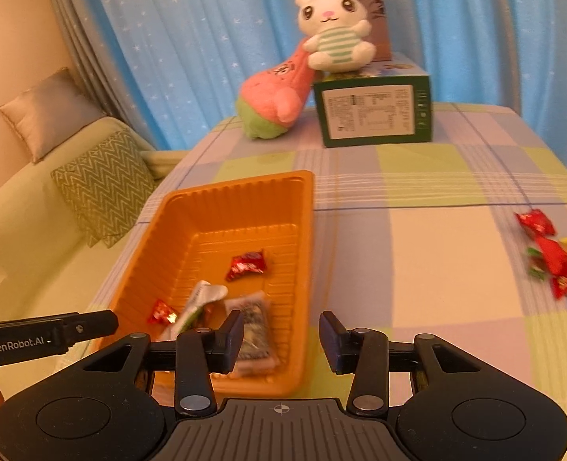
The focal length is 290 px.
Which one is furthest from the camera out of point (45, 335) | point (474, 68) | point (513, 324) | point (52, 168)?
point (52, 168)

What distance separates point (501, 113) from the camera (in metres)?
0.523

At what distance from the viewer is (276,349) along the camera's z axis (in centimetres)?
26.8

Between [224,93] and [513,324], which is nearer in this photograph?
[513,324]

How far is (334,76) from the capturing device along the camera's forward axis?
45.2 centimetres

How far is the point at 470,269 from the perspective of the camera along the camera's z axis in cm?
27.8

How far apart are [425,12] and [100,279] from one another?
1319mm

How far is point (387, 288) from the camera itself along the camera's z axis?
292mm

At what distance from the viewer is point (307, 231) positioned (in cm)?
28.8

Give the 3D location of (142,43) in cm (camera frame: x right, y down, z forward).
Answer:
(-59.3, -80.5, 97.1)

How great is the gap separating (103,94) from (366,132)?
1397 millimetres

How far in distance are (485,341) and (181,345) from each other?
0.268 meters

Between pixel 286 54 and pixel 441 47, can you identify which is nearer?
pixel 441 47

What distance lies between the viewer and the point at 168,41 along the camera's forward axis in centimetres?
92.8

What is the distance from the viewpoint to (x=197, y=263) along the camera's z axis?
0.382 m

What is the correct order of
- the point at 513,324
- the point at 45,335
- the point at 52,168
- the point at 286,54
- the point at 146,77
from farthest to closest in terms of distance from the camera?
the point at 146,77 → the point at 52,168 → the point at 286,54 → the point at 513,324 → the point at 45,335

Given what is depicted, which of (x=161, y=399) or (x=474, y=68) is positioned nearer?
(x=161, y=399)

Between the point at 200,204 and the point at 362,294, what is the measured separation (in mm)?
247

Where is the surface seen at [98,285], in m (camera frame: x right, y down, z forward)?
(-0.673, 0.192, 0.916)

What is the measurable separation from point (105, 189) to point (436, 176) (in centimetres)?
114.9

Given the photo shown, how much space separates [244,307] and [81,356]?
0.819 ft

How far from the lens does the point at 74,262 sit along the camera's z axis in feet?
3.447

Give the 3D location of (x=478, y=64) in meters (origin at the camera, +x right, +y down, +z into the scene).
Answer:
(0.518, -0.452, 0.568)
